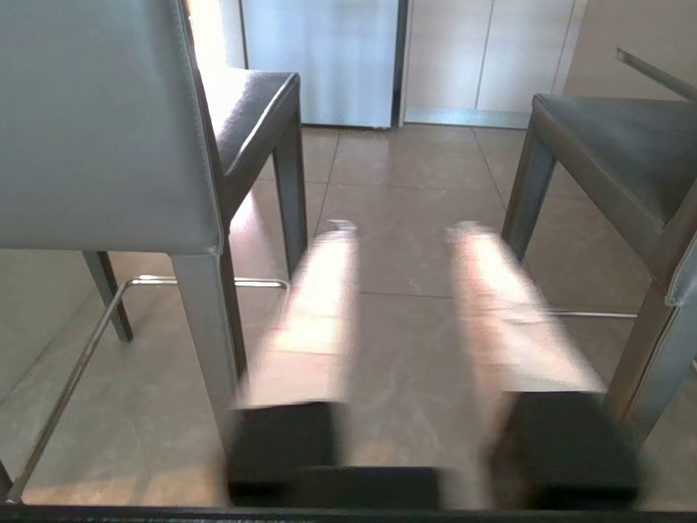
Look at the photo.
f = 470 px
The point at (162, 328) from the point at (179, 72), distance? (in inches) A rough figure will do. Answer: around 34 in
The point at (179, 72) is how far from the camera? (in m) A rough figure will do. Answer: around 0.30 m
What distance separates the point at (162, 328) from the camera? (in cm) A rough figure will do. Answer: around 105 cm
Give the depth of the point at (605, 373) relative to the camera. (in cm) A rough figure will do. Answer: around 98 cm
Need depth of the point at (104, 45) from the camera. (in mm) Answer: around 285 mm
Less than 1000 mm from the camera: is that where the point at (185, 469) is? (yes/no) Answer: yes
